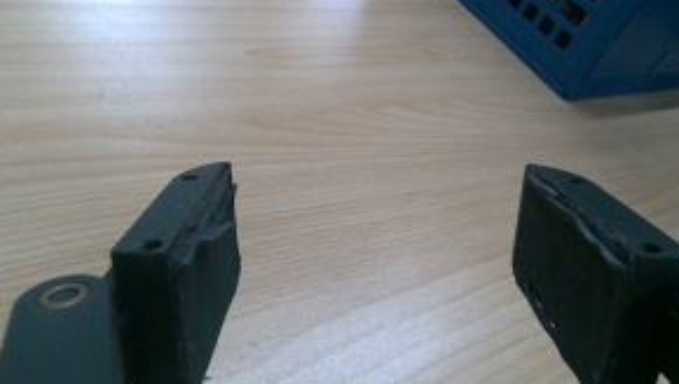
Prompt: please estimate depth for the spot at (581, 69)
Report lengths in cm.
Response: 34.1 centimetres

Prompt: Distance of the spot at (366, 364) from the lens? Report lengths in cm.
Response: 17.3 centimetres

Prompt: Distance between the spot at (195, 242) and the spot at (581, 69) please
Report lengths in cm.
Response: 33.0 centimetres

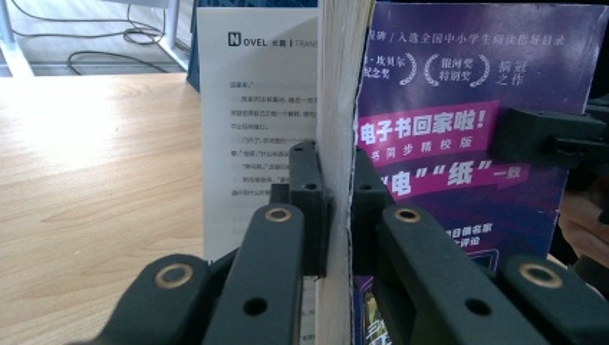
Prompt: please estimate depth for the spot at (92, 206)
Report lengths in cm.
Response: 24.6 centimetres

Prompt: Distance of the spot at (95, 245) from the lens? Report lengths in cm.
Response: 22.4 centimetres

Prompt: Distance between the spot at (95, 245) and the spot at (92, 206) please
Report lengths in cm.
Response: 3.9 centimetres

